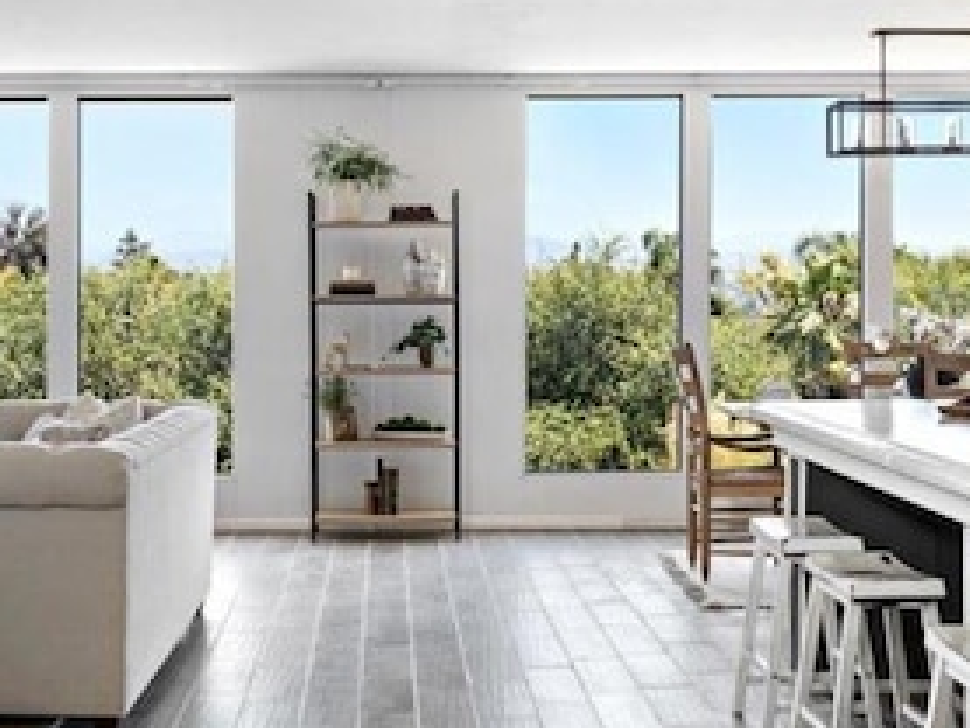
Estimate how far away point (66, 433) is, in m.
6.07
